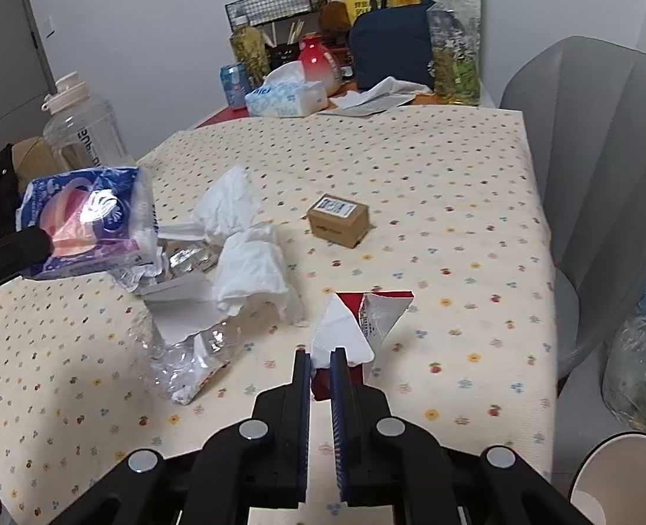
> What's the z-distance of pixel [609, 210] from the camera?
46.9 centimeters
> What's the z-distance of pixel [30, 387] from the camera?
23.7 centimeters
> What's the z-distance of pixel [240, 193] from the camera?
24.2 centimeters
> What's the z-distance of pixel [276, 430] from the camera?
8.3 centimeters
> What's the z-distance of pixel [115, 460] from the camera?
18.1 centimeters
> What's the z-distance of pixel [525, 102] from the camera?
59.9 centimeters
